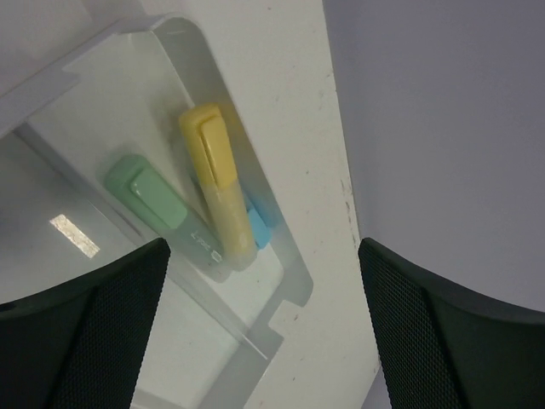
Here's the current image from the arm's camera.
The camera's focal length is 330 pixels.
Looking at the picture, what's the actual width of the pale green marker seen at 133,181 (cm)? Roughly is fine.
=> Probably around 2 centimetres.
